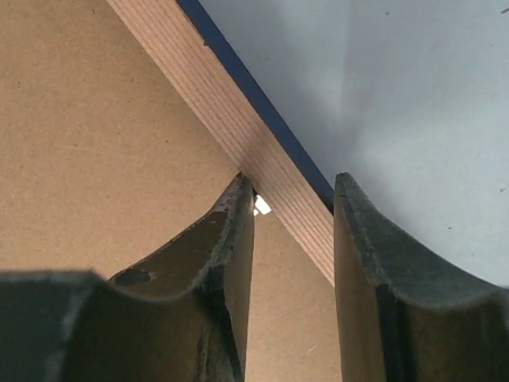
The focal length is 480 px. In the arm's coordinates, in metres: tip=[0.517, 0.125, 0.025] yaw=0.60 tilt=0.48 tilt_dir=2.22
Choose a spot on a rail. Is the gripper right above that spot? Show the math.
Rail: at (146, 6)
Where the gripper would land: (293, 181)
Error right in the image ≈ -0.038 m
Error up in the image ≈ 0.054 m
Image right, in the arm's axes = (cos(yaw), sin(yaw)) = (cos(0.60), sin(0.60)) = (0.825, 0.565)
Image up, in the arm's axes = (-sin(yaw), cos(yaw)) = (-0.565, 0.825)
Move = error right × image right + error up × image up = -0.038 × (0.825, 0.565) + 0.054 × (-0.565, 0.825) = (-0.062, 0.023) m
New position = tip + move = (0.517, 0.125) + (-0.062, 0.023) = (0.455, 0.148) m
Distance to move = √((-0.062)² + 0.023²) = 0.066 m
Lined up (within 0.02 m)? 0.066 ≥ 0.02, so no
